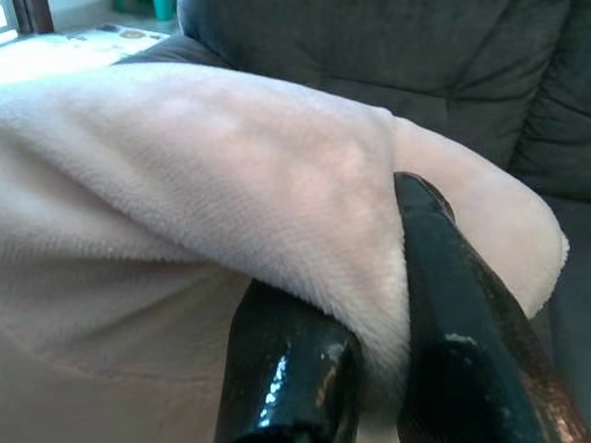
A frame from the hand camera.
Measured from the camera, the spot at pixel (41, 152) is 74 mm away.
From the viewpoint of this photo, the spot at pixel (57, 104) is 76 mm away.
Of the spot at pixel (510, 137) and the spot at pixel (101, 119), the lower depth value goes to the spot at pixel (101, 119).
